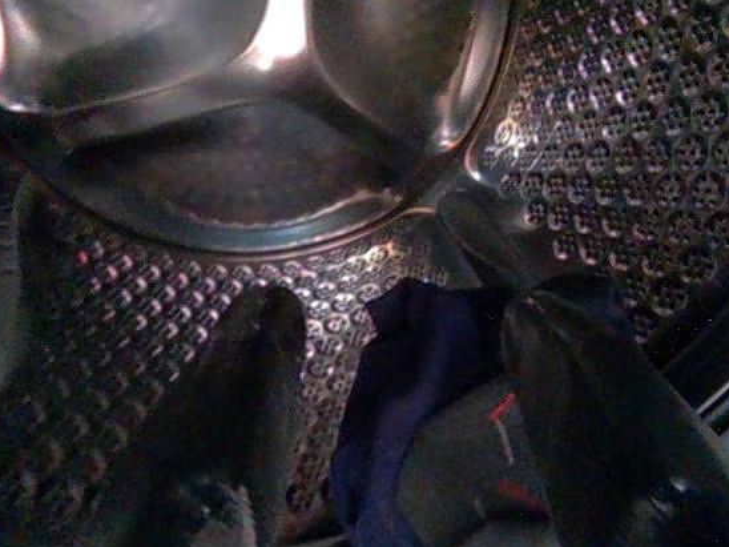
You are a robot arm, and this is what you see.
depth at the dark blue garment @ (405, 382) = 10.5 inches
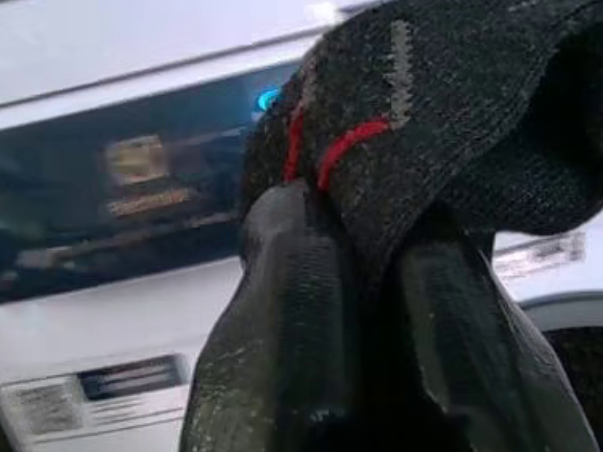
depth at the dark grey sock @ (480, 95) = 2.8 inches
